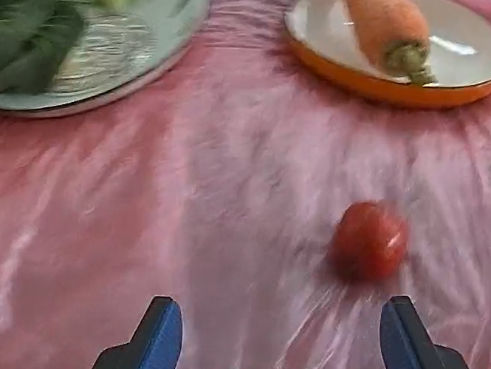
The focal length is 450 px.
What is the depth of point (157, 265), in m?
0.182
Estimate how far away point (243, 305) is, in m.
0.177
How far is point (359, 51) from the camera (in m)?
0.293
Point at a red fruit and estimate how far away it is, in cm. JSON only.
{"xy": [369, 239], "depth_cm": 18.0}
